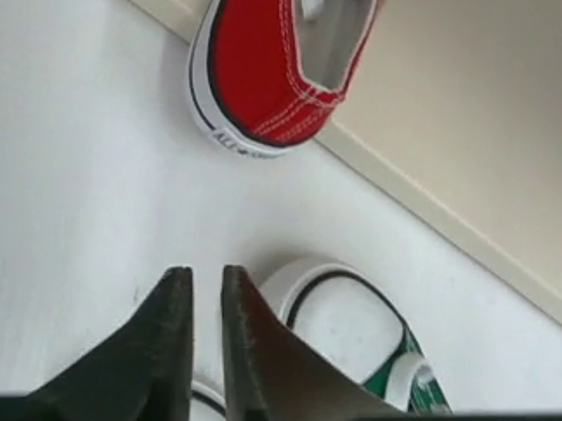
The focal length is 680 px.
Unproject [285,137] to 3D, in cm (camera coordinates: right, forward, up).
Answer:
(0.1, 26.9, 2.9)

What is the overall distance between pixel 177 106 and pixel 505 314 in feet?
0.765

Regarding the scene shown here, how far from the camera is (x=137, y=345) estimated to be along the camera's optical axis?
96mm

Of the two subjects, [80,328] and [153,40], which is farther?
[153,40]

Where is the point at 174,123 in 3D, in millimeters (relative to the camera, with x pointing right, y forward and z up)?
(-52, 322, 42)

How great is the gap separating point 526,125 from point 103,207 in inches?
9.85

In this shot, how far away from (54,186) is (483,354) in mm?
261

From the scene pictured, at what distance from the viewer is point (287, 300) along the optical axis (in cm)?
30.5

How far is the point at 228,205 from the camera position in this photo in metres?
0.332

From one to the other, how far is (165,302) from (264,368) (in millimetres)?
34

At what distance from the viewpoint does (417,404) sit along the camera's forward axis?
0.314m

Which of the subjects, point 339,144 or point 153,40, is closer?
point 153,40

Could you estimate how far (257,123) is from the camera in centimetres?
26.6

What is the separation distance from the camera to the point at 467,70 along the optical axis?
38.9 centimetres

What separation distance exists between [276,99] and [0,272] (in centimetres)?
13.5

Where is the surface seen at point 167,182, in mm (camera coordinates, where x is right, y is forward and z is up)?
(-54, 317, 13)

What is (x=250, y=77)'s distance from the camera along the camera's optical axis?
261mm

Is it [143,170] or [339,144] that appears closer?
[143,170]

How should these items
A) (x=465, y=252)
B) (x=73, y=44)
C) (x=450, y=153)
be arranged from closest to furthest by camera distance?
(x=73, y=44) < (x=450, y=153) < (x=465, y=252)

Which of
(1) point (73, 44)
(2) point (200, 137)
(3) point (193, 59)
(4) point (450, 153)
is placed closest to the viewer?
(3) point (193, 59)

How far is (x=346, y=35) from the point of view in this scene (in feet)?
0.907

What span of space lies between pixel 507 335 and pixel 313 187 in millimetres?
156

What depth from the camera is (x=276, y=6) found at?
0.257 meters
